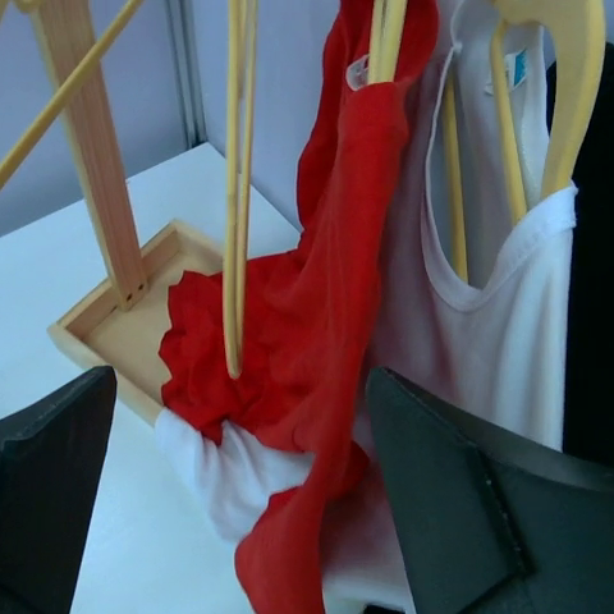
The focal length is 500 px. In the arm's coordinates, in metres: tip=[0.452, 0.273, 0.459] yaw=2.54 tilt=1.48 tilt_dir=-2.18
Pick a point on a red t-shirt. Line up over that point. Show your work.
Red t-shirt: pixel (312, 294)
Going straight down, the gripper lands at: (242, 544)
Error right in the picture ≈ 0.055 m
Error up in the picture ≈ 0.164 m
Picture right, in the arm's axes = (cos(yaw), sin(yaw)) = (cos(2.54), sin(2.54)) = (-0.824, 0.566)
Picture up, in the arm's axes = (-sin(yaw), cos(yaw)) = (-0.566, -0.824)
Move = error right × picture right + error up × picture up = 0.055 × (-0.824, 0.566) + 0.164 × (-0.566, -0.824) = (-0.138, -0.104) m
Target = tip + move = (0.452, 0.273) + (-0.138, -0.104) = (0.314, 0.169) m
Distance to move = √((-0.138)² + (-0.104)²) = 0.173 m
Lined up before moving (within 0.02 m)? 0.173 ≥ 0.02, so no
